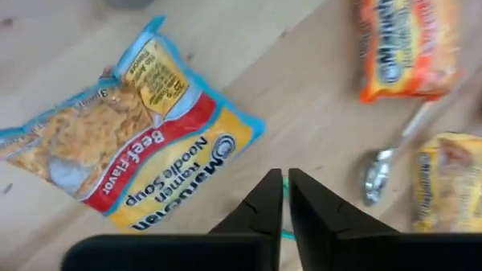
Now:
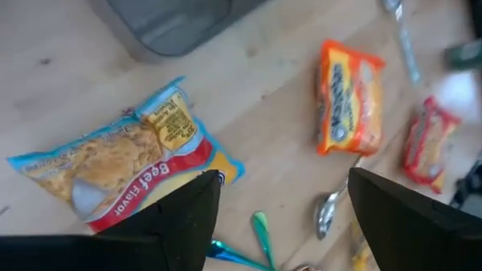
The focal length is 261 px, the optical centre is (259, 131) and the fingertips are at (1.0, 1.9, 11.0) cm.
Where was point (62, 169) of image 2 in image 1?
[31, 146]
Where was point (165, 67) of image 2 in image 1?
[148, 12]
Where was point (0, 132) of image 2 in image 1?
out of view
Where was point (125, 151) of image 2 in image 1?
[104, 120]
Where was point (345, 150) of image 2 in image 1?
[400, 95]
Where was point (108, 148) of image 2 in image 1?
[82, 118]
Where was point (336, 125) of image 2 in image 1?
[386, 61]
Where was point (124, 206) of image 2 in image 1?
[112, 183]
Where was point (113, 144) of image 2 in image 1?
[88, 113]
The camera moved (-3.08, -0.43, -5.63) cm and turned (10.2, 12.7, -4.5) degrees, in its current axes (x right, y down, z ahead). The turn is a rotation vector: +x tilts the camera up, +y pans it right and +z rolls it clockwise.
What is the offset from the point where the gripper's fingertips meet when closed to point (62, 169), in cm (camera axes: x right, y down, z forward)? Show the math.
In image 1: (31, 146)
Lens distortion: small
Without the rotation = (31, 146) rotated by (-10.2, -12.7, 4.5) degrees = (-109, 178)
Shift in x = -109 - 62 = -171 px
Pixels from centre = -109 - 259 = -368 px
Depth = (focal length × move right - pixels from centre × move ahead) / shift = (261 × (-3.08) - (-368) × (-5.63)) / (-171) = (-803.88 - 2071.84) / (-171) = -2875.72 / (-171) = 16.8 cm
Right of the camera = (x - centre x) × depth / focal length = (62 - 259) × 16.8 / 261 = -12.7 cm
Down from the camera = (y - centre y) × depth / focal length = (169 - 131) × 16.8 / 261 = 2.4 cm
From the fingertips = (right, down, depth) - fingertips = (-12.7, 2.4, 16.8) - (1.0, 1.9, 11.0) = (-13.7, 0.5, 5.8) cm
Between the fingers? no
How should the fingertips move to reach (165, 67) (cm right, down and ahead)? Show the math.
In image 1: (148, 12)
Lens distortion: small
Without the rotation = (148, 12) rotated by (-10.2, -12.7, 4.5) degrees = (91, 43)
Shift in x = 91 - 165 = -74 px
Pixels from centre = 91 - 259 = -168 px
Depth = (focal length × move right - pixels from centre × move ahead) / shift = (261 × (-3.08) - (-168) × (-5.63)) / (-74) = (-803.88 - 945.84) / (-74) = -1749.72 / (-74) = 23.6 cm
Right of the camera = (x - centre x) × depth / focal length = (165 - 259) × 23.6 / 261 = -8.5 cm
Down from the camera = (y - centre y) × depth / focal length = (67 - 131) × 23.6 / 261 = -5.8 cm
From the fingertips = (right, down, depth) - fingertips = (-8.5, -5.8, 23.6) - (1.0, 1.9, 11.0) = (-9.5, -7.7, 12.6) cm
Between the fingers? no
